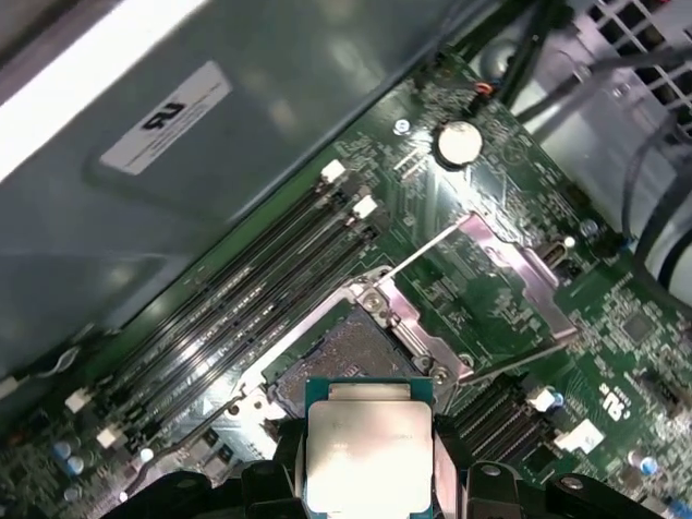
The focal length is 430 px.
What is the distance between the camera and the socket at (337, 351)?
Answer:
0.198 meters
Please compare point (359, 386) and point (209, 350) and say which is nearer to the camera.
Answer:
point (359, 386)
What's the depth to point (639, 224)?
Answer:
0.218 meters
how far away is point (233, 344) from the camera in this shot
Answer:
0.199 meters
